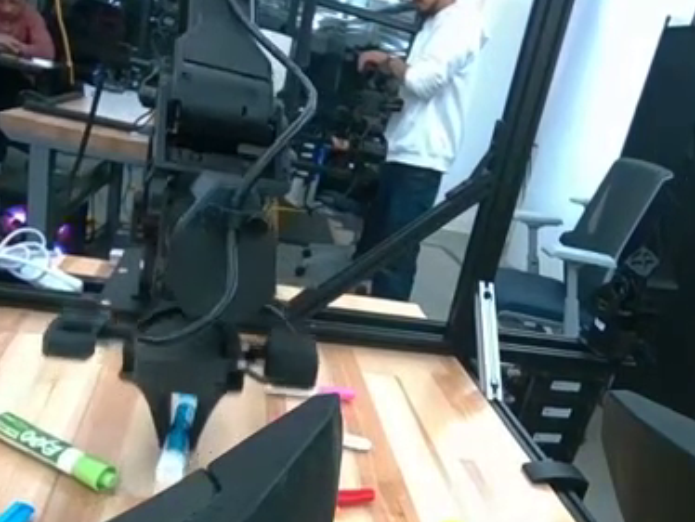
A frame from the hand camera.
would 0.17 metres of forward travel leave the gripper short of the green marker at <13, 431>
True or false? true
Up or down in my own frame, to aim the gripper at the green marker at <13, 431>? down
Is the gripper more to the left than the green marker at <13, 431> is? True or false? false
